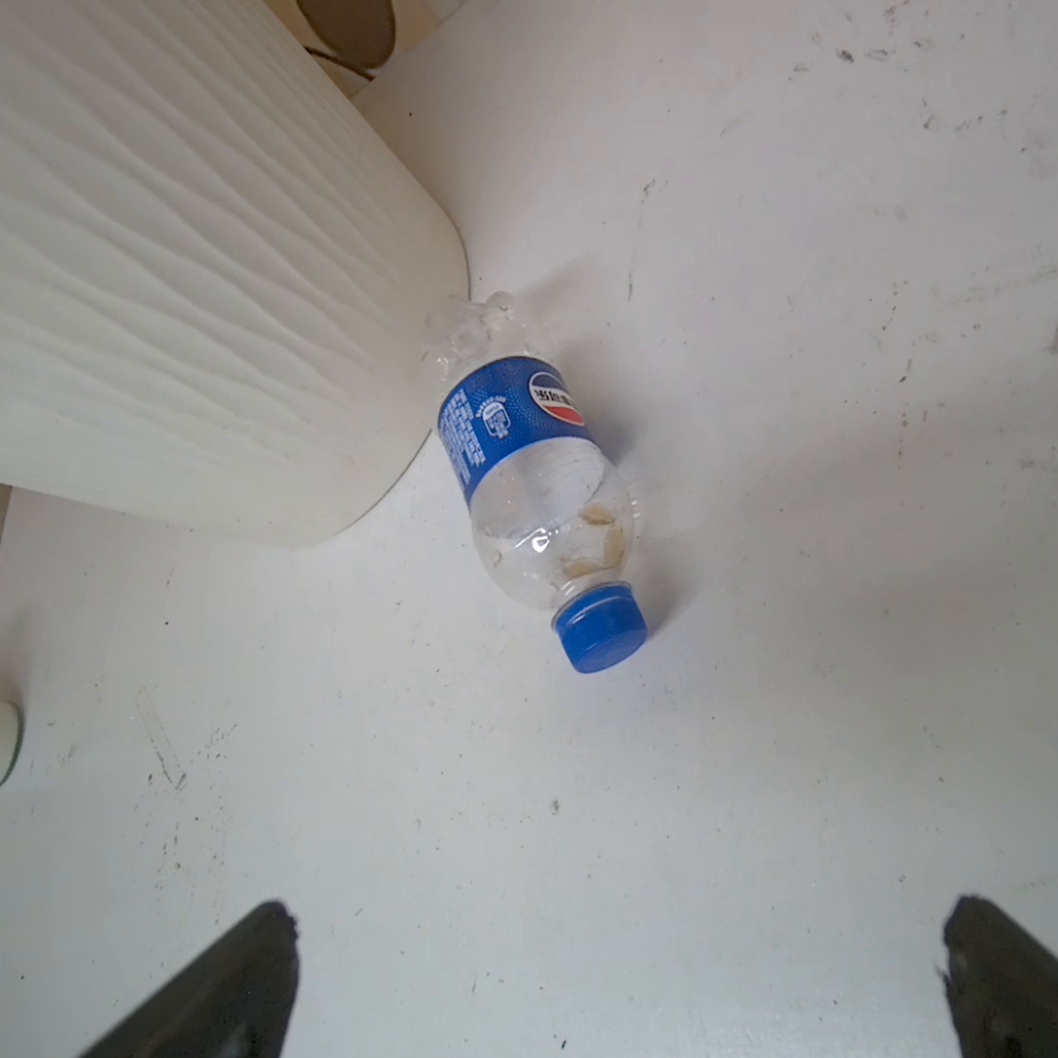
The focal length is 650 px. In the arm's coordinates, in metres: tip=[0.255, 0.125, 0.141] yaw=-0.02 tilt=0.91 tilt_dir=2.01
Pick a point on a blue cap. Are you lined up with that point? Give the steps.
Blue cap: pixel (597, 625)
Going straight down, the gripper lands at: (829, 872)
Error right in the image ≈ -0.062 m
Error up in the image ≈ 0.074 m
Image right, in the arm's axes = (cos(yaw), sin(yaw)) = (cos(-0.02), sin(-0.02)) = (1.000, -0.020)
Image up, in the arm's axes = (-sin(yaw), cos(yaw)) = (0.020, 1.000)
Move = error right × image right + error up × image up = -0.062 × (1.000, -0.020) + 0.074 × (0.020, 1.000) = (-0.061, 0.075) m
Goal = tip + move = (0.255, 0.125) + (-0.061, 0.075) = (0.194, 0.200) m
Distance to move = √((-0.061)² + 0.075²) = 0.097 m
Lined up (within 0.02 m)? 0.097 ≥ 0.02, so no
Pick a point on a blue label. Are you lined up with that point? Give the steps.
Blue label: pixel (506, 406)
Going straight down, the gripper lands at: (829, 872)
Error right in the image ≈ -0.089 m
Error up in the image ≈ 0.149 m
Image right, in the arm's axes = (cos(yaw), sin(yaw)) = (cos(-0.02), sin(-0.02)) = (1.000, -0.020)
Image up, in the arm's axes = (-sin(yaw), cos(yaw)) = (0.020, 1.000)
Move = error right × image right + error up × image up = -0.089 × (1.000, -0.020) + 0.149 × (0.020, 1.000) = (-0.086, 0.151) m
Goal = tip + move = (0.255, 0.125) + (-0.086, 0.151) = (0.169, 0.276) m
Distance to move = √((-0.086)² + 0.151²) = 0.174 m
Lined up (within 0.02 m)? 0.174 ≥ 0.02, so no
